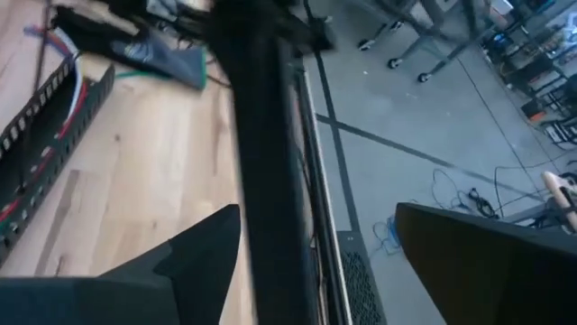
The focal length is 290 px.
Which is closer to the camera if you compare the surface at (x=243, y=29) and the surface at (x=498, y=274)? surface at (x=498, y=274)
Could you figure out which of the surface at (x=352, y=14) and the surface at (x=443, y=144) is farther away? surface at (x=352, y=14)
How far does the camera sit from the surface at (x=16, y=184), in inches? 11.9
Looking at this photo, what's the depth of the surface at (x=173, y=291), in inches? 2.3
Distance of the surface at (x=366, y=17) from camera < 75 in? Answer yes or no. No.
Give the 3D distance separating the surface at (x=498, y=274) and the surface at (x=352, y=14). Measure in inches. 160.1
